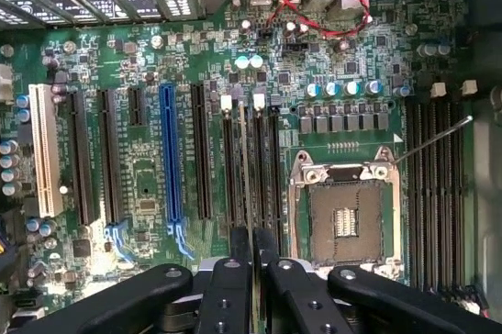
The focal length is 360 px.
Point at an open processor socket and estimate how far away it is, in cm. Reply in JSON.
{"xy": [346, 221], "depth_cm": 24.8}
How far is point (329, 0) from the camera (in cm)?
21.7
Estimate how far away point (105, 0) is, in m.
0.197
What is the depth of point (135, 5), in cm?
20.8
